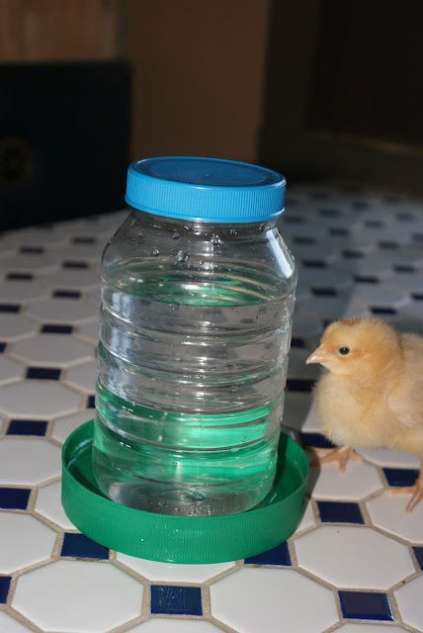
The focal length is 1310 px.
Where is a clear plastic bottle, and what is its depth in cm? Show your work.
Position in the image: (194, 338)
Edge pixels: (179, 513), (209, 160)
Apparent span = √((209 - 179)² + (513 - 160)²) = 354 px
True span ≈ 17.6 cm
Depth = focal length · true span / apparent span = 1310 · 17.6 / 354 = 65.1 cm
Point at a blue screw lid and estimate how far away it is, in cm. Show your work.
Position in the image: (206, 190)
Edge pixels: (126, 182), (283, 196)
Apparent span = √((283 - 126)² + (196 - 182)²) = 158 px
True span ≈ 6.9 cm
Depth = focal length · true span / apparent span = 1310 · 6.9 / 158 = 57.2 cm
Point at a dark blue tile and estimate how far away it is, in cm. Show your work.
Position in the image: (365, 605)
Edge pixels: (340, 600), (390, 610)
Apparent span = √((390 - 340)² + (610 - 600)²) = 51 px
True span ≈ 2.4 cm
Depth = focal length · true span / apparent span = 1310 · 2.4 / 51 = 61.6 cm
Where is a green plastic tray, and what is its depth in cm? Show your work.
Position in the image: (183, 527)
Edge pixels: (62, 503), (299, 519)
Apparent span = √((299 - 62)² + (519 - 503)²) = 238 px
True span ≈ 11.4 cm
Depth = focal length · true span / apparent span = 1310 · 11.4 / 238 = 62.7 cm
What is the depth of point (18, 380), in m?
0.800
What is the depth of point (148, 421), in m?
0.654
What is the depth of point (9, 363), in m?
0.823
